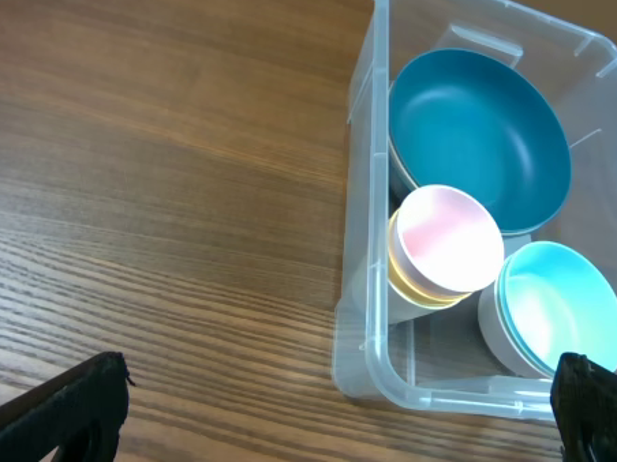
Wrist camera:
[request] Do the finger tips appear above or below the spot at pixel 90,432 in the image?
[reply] above
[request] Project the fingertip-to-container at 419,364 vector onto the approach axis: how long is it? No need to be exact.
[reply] 213 millimeters
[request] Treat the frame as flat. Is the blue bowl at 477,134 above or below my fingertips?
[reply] above
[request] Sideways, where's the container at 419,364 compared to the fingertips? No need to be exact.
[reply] right 64 millimeters
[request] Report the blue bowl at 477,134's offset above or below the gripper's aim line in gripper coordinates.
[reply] down 59 millimeters
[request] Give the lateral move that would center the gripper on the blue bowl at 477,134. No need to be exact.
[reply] right 144 millimeters
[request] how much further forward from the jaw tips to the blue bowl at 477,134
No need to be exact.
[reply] 404 millimeters
